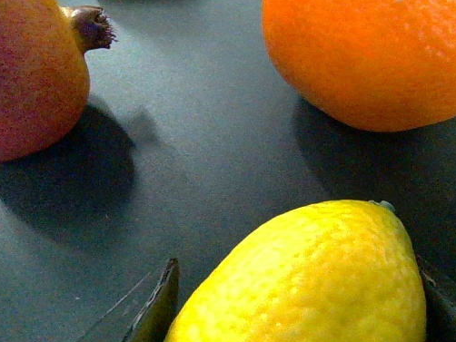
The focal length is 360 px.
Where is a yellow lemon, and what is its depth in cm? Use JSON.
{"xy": [303, 304], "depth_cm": 6.5}
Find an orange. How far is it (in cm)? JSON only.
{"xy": [403, 41], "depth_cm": 8.9}
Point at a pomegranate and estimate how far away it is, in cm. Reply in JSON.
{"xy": [13, 68], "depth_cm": 10.8}
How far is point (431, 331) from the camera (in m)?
0.083
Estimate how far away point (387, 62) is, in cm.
9.3
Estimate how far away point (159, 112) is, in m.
0.159
